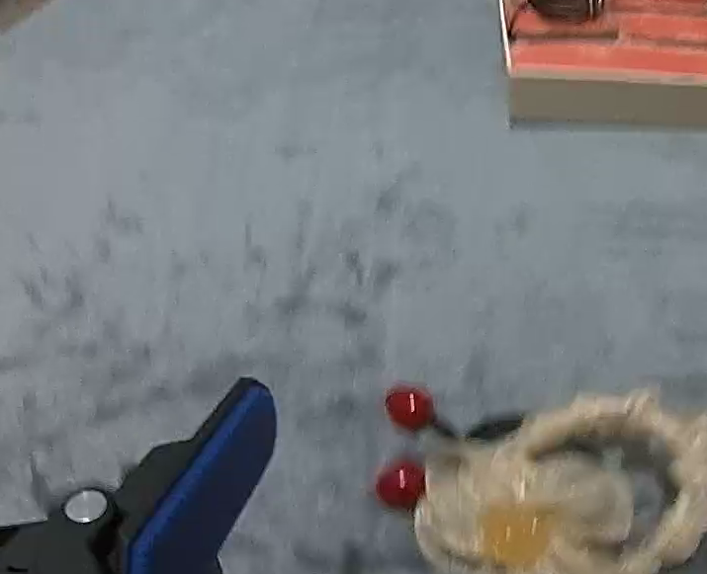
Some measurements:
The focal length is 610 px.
> Is the point at (478, 462) at a shallower depth than the grey blanket @ (222, 146)?
Yep.
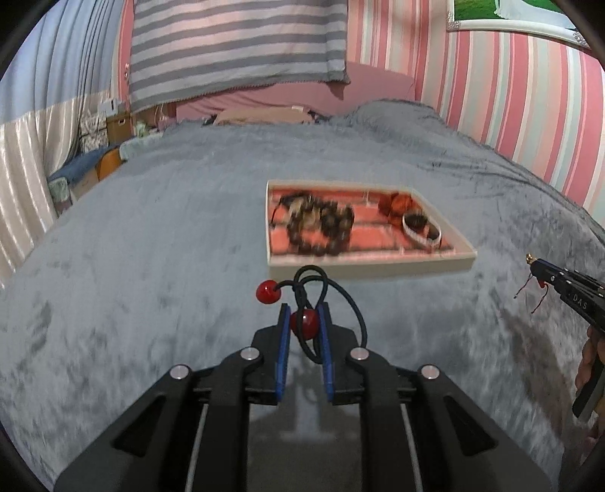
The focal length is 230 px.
> Is the point at (219, 63) at a shallower depth than the tray @ (378, 264)?
Nope.
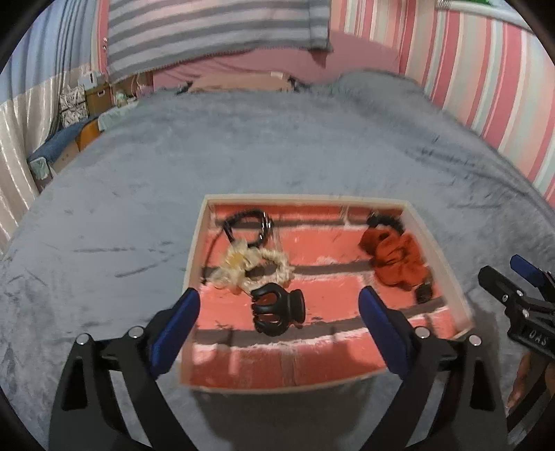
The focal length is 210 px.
> Is the point at (419, 159) at a shallower depth than the shallow cream-rimmed wooden tray @ (430, 239)?
Nope.
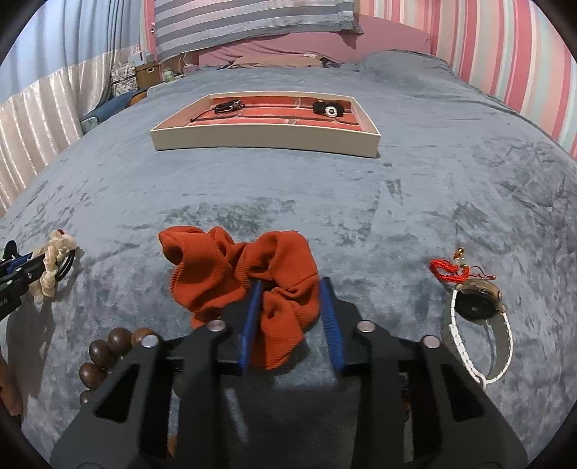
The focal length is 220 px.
> Is the orange scrunchie @ (246, 277) at a shallower depth than the point at (274, 47)?
Yep.
